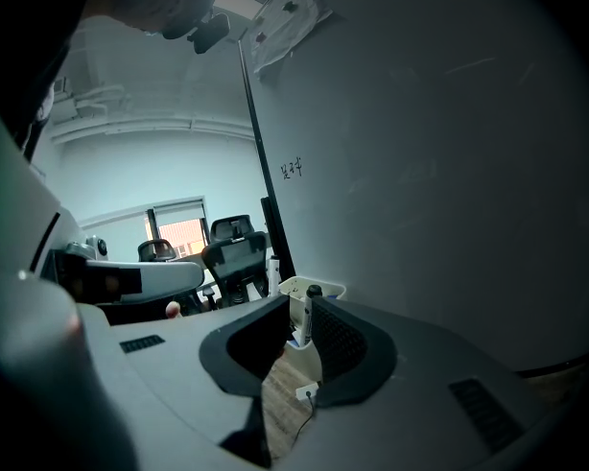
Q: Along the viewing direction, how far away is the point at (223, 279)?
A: 99.7 centimetres
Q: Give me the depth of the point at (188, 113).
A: 135.5 centimetres
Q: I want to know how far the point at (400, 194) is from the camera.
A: 12.0 centimetres
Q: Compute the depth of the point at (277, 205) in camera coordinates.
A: 26.6 centimetres
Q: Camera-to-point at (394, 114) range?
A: 9.6 centimetres
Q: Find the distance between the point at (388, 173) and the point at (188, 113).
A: 257.1 centimetres
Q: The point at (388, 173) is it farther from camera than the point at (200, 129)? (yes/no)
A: no
